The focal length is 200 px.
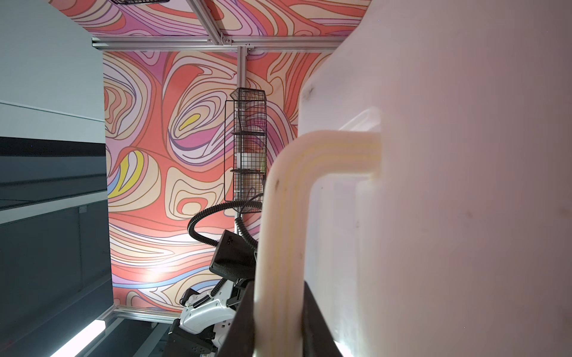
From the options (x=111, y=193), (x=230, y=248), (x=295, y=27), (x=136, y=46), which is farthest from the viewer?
(x=111, y=193)

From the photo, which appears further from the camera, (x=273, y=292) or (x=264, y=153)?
(x=264, y=153)

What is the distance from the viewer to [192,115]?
30.52 inches

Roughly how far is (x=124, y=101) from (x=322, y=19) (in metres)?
0.783

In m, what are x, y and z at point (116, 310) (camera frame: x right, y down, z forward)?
(-0.688, 0.542, 0.871)

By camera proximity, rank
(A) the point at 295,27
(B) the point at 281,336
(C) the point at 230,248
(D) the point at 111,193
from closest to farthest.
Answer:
(B) the point at 281,336, (C) the point at 230,248, (A) the point at 295,27, (D) the point at 111,193

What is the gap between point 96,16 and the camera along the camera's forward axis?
25.50 inches

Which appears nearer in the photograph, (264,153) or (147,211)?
(264,153)

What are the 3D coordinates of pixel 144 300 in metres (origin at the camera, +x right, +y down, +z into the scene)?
(-0.561, 0.493, 0.862)

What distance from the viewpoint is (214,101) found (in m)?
0.763

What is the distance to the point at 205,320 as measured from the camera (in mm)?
383

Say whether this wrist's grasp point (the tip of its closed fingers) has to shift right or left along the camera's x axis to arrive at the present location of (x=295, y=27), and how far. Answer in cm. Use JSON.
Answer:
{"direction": "right", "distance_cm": 7.2}

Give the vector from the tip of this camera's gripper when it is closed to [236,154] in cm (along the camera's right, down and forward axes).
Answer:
(-14.2, -13.4, 65.7)

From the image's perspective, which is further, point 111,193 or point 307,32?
point 111,193

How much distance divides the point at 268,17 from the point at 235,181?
0.512 metres

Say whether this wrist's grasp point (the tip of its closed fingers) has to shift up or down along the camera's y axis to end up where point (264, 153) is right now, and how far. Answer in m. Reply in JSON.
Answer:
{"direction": "up", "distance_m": 0.135}

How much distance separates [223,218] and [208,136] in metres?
0.307

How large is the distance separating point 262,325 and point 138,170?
923 mm

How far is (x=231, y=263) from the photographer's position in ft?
0.953

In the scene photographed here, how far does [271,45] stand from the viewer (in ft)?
2.353

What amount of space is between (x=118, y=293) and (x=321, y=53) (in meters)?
1.248

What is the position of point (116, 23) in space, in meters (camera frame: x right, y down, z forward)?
(-0.533, -0.490, 0.677)

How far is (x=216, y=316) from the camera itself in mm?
363

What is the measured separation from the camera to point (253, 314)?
0.243 ft

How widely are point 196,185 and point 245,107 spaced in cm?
34.1

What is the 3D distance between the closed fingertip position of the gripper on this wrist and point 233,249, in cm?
21.5

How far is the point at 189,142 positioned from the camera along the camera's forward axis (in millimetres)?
784
